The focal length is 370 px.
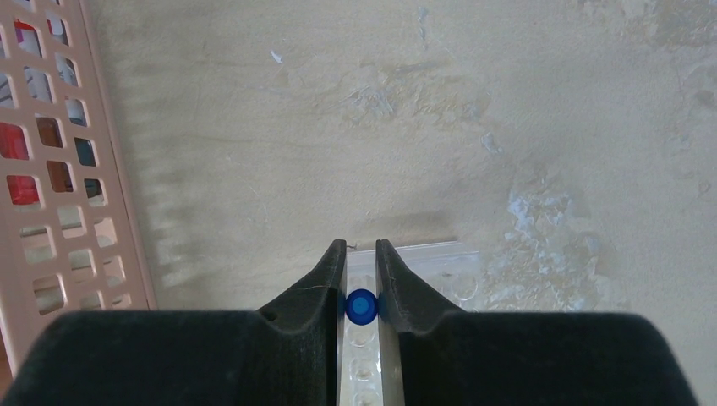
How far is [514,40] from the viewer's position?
22.1 centimetres

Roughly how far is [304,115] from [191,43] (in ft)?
0.248

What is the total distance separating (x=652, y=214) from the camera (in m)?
0.232

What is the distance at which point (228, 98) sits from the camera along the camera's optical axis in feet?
0.691

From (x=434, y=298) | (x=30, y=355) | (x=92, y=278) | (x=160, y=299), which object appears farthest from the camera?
(x=160, y=299)

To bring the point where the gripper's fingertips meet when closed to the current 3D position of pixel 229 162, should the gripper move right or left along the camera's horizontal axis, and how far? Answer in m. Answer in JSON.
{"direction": "left", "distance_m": 0.077}

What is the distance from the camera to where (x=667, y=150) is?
0.757ft

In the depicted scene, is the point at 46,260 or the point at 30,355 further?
the point at 46,260

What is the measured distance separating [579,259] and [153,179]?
0.862 feet

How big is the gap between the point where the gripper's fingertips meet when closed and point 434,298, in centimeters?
6.5

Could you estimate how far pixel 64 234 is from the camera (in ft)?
0.552

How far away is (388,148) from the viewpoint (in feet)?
0.717

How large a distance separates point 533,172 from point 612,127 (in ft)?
0.193

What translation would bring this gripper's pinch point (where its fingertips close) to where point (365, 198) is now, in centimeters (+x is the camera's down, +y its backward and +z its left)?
(-2.2, -6.9, -0.2)

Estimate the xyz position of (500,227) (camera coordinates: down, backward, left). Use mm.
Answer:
(11, -226, -83)

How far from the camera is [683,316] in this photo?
237mm

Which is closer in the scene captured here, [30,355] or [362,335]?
[30,355]

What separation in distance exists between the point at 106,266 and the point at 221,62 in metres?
0.126

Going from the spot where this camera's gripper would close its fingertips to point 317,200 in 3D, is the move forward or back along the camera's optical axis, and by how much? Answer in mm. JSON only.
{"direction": "forward", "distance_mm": 67}

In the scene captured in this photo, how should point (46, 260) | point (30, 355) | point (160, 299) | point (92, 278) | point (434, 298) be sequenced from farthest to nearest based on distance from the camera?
1. point (160, 299)
2. point (92, 278)
3. point (46, 260)
4. point (434, 298)
5. point (30, 355)

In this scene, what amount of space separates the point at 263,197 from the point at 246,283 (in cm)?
5.2

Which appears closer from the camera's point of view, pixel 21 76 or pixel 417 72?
pixel 21 76

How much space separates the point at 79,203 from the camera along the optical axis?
0.556 ft

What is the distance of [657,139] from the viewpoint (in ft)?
0.755

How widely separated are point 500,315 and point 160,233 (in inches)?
8.69

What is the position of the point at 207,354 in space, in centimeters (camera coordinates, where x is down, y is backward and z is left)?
(1.3, -3.2, 1.4)

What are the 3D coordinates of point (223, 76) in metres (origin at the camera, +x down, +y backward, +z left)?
(-0.076, -0.210, 0.082)
